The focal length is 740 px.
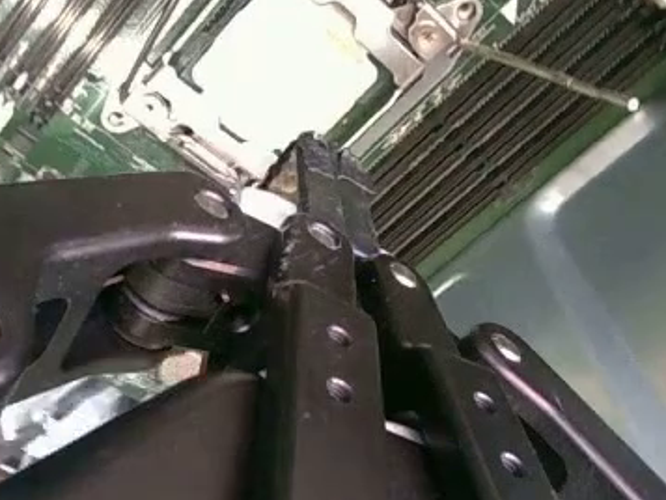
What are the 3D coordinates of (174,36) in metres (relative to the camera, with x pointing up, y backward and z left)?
(0.062, -0.209, 0.046)

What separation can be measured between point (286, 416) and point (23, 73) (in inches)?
6.84

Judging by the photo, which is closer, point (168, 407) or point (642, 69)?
point (168, 407)

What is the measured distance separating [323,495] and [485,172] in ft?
0.619

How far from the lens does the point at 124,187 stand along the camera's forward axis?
0.336 feet

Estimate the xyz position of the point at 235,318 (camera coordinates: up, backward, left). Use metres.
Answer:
(-0.010, -0.113, 0.015)

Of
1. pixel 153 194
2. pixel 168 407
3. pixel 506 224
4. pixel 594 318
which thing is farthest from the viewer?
pixel 506 224

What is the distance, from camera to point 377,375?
9.0cm

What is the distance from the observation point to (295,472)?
6.8 cm

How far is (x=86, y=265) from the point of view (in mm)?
89

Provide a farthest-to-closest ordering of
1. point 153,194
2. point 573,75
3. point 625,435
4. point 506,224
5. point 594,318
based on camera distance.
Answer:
point 506,224, point 573,75, point 594,318, point 625,435, point 153,194

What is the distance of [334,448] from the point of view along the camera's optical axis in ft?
0.243

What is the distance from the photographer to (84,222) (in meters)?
0.091

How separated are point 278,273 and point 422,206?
148 mm

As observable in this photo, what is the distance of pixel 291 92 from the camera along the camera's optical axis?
216 mm

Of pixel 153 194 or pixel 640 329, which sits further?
pixel 640 329

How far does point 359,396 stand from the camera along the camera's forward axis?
0.276 ft

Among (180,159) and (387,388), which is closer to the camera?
(387,388)

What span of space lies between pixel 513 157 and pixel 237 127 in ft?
0.290

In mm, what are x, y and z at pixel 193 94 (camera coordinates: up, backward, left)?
(46, -214, 41)

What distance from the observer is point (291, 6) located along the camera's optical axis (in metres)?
0.202

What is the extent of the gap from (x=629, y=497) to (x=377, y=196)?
155 mm

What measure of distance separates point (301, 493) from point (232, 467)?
10 millimetres
